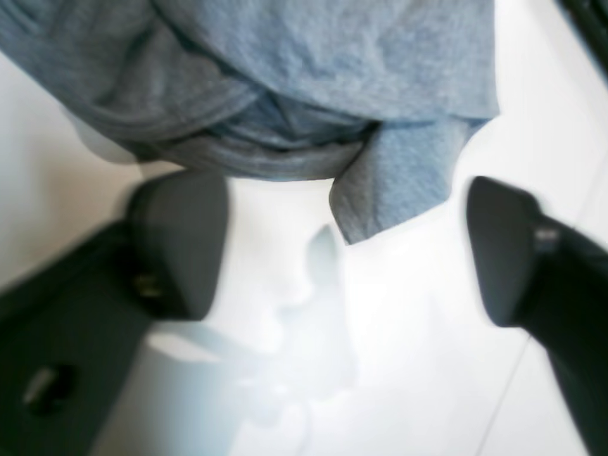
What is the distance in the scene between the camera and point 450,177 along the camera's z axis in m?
0.196

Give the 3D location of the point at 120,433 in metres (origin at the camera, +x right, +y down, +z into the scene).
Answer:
(-0.094, 0.106, 0.190)

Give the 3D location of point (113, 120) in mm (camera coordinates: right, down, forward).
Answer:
(-85, -49, 168)

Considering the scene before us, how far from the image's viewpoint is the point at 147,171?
19.4 centimetres

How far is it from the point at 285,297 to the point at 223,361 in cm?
4.8

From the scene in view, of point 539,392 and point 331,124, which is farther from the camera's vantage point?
point 539,392

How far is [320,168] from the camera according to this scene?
0.657ft

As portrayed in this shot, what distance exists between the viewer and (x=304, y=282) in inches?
8.15

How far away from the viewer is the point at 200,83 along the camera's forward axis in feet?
0.515

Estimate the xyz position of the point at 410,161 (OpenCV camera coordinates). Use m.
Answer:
(0.058, -0.036, 0.182)

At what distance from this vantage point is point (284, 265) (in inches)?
8.08

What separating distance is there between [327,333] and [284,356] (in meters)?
0.028

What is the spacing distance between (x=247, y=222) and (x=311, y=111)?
0.073m

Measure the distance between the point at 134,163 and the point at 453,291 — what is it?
8.10 inches

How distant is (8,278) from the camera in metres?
0.183

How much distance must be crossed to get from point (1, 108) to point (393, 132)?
0.193 meters

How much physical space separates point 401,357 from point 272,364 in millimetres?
82

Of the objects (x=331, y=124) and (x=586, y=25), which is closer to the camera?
(x=331, y=124)

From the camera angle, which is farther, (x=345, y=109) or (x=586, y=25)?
(x=586, y=25)

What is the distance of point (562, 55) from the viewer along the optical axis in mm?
240

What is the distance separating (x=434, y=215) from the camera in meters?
0.221
